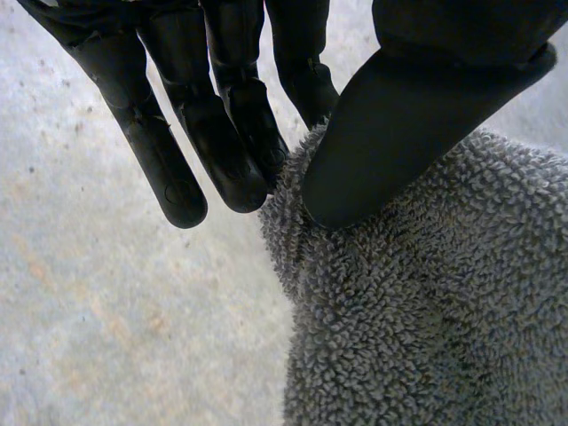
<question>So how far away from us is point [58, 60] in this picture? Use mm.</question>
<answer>623</answer>
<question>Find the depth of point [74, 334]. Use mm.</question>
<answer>557</answer>
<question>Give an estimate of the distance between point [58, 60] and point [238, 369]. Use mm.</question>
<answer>639</answer>
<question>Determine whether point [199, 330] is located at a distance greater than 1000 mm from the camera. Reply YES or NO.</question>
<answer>NO</answer>
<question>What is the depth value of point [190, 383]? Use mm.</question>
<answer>583</answer>
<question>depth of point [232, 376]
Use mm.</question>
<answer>600</answer>
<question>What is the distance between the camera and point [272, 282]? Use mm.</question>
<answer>647</answer>
